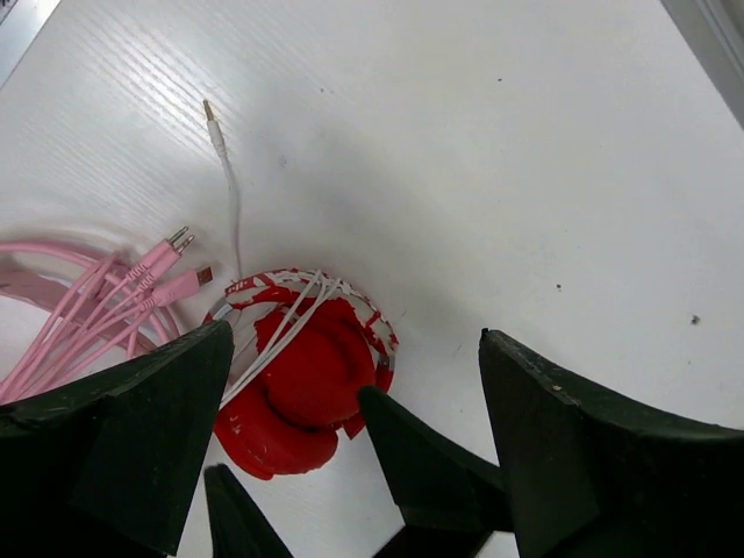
> How far are the gripper fingertips from the red headphones located at x=303, y=384, in mm?
The distance separating the red headphones located at x=303, y=384 from the fingertips is 167 mm.
